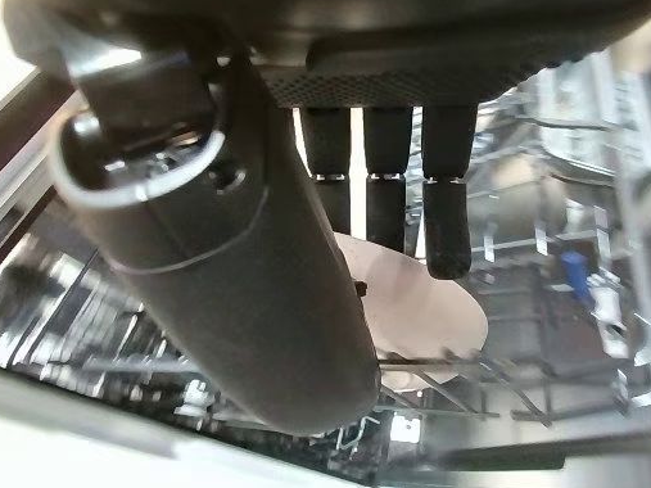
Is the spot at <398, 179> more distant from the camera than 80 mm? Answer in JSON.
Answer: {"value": true}
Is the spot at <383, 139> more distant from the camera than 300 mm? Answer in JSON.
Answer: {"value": false}
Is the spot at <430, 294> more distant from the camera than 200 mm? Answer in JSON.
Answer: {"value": false}
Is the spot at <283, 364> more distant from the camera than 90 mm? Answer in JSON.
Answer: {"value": false}
